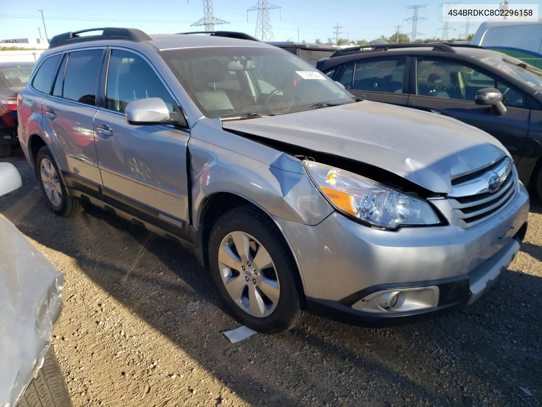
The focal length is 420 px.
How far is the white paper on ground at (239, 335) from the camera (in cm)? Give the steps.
Opposite edges: (227, 339), (253, 330)
Real size: about 17.5 cm
Apparent size = sqrt((253 - 227)^2 + (339 - 330)^2) = 28 px
Distance = focal length * real size / apparent size = 420 * 17.5 / 28 = 262.5 cm
